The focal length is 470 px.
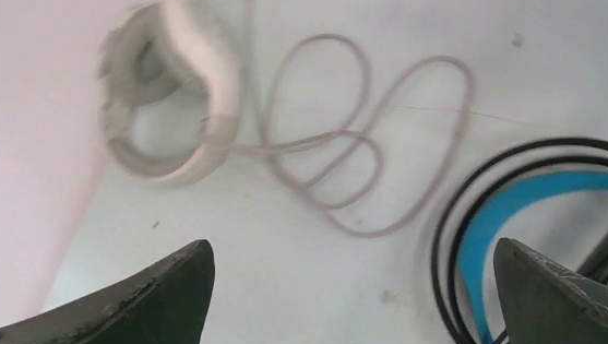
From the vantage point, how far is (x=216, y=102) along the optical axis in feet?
1.577

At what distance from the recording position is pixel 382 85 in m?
0.439

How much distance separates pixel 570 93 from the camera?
340 millimetres

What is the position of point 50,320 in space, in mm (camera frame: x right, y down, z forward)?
(-45, 27, 88)

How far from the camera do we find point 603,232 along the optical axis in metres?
0.302

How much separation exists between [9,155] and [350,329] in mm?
435

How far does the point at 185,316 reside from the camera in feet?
0.406

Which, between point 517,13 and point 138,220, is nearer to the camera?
point 517,13

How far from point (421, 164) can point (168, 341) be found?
0.315 m

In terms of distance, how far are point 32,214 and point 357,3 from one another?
45.8 centimetres

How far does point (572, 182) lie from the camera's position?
0.303m

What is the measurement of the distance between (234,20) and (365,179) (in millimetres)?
283

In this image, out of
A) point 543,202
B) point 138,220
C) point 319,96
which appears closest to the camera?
point 543,202

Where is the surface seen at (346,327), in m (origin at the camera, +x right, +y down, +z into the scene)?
(0.037, 0.132, 0.393)

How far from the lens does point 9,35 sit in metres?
0.535

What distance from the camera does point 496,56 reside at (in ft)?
1.255

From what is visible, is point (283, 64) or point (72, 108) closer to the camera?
point (283, 64)
